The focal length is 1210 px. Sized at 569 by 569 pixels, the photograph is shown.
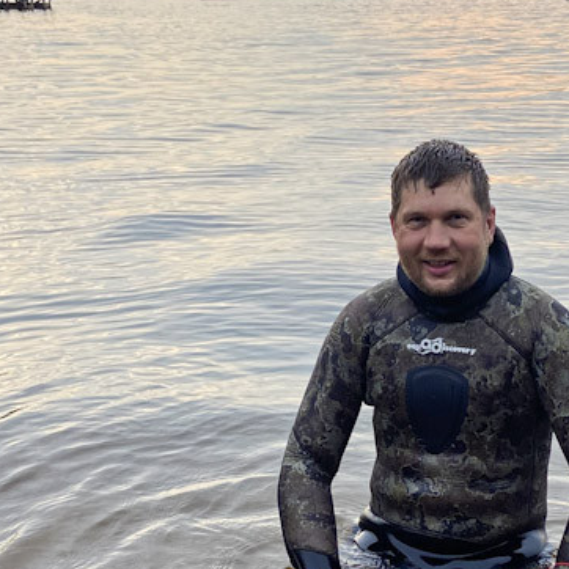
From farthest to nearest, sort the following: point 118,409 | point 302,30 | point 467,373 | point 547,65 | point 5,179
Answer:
point 302,30
point 547,65
point 5,179
point 118,409
point 467,373

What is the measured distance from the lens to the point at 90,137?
23.5 meters

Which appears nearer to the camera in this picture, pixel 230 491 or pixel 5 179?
pixel 230 491

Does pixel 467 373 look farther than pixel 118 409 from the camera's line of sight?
No

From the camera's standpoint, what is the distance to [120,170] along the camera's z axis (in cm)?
1933

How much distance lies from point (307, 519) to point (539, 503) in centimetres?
102

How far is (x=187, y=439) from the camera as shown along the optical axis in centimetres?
741

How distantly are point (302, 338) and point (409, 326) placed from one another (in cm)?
500

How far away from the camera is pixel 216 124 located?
2561cm

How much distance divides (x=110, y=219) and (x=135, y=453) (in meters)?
8.41

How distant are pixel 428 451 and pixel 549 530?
1335 millimetres

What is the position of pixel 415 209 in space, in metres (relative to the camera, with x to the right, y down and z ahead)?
(0.50, -0.28, 4.57)

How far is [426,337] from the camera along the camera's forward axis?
487 cm

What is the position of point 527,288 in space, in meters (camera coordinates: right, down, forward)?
(0.99, 0.02, 4.87)

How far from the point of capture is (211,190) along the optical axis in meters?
17.5

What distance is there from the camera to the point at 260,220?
1505 centimetres

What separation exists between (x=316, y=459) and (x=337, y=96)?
2719 cm

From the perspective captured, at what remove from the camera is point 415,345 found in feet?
16.0

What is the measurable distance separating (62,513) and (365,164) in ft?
45.5

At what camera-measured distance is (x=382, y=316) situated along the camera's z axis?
4.95 meters

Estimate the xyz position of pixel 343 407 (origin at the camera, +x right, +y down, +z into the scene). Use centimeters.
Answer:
(25, 52, 507)

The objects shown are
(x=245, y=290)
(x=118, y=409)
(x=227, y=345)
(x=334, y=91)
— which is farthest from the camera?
(x=334, y=91)
